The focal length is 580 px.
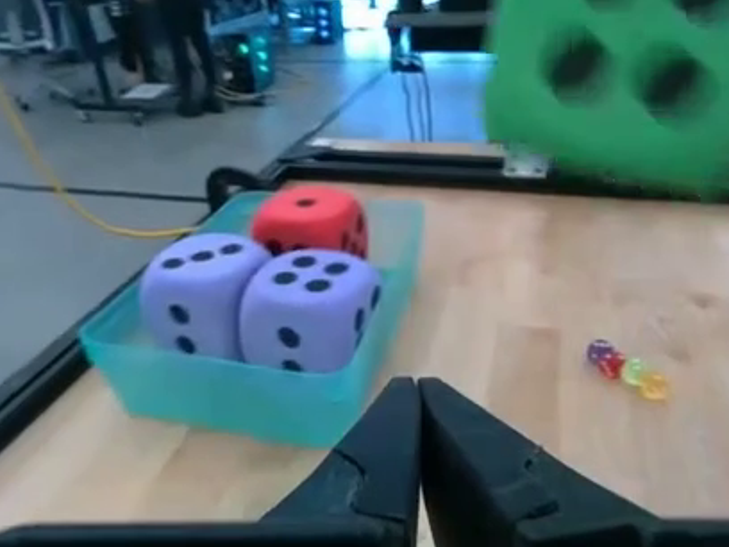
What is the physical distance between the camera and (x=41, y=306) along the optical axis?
209.9 centimetres

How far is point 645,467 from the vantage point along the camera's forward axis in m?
0.338

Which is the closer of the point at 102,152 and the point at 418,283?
the point at 418,283

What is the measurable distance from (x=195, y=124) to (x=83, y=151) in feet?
2.496

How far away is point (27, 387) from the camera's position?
402mm

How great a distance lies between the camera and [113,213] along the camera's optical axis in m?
2.763

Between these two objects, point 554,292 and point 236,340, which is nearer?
point 236,340

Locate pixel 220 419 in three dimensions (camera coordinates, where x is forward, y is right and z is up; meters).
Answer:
(0.372, -0.094, -0.095)

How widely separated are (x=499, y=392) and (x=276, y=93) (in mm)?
4585

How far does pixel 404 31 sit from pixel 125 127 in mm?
3427

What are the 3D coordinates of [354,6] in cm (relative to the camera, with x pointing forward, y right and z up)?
(497.3, -8.4, 226.0)

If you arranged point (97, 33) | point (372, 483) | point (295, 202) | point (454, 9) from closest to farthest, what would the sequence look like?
point (372, 483) → point (295, 202) → point (454, 9) → point (97, 33)

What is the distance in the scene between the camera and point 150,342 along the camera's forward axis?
418 millimetres

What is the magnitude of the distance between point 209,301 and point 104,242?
2.389 metres

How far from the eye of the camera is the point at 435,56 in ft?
3.765

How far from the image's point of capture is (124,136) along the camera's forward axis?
3868 millimetres

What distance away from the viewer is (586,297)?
1.631ft

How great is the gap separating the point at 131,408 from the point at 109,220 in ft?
8.318

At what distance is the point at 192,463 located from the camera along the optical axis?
0.356 meters

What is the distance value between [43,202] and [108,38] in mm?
1901

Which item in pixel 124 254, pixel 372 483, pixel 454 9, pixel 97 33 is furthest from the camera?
pixel 97 33

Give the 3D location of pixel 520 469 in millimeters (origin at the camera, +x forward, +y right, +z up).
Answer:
(68, 19, -23)

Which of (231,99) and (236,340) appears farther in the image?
(231,99)
